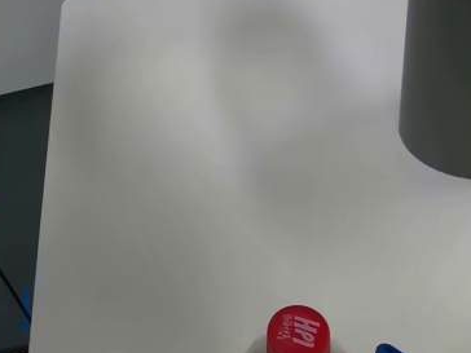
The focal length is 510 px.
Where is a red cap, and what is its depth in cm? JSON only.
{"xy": [294, 340], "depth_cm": 23.9}
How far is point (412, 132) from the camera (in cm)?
57.1
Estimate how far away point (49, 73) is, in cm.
208.2
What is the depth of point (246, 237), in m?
0.547
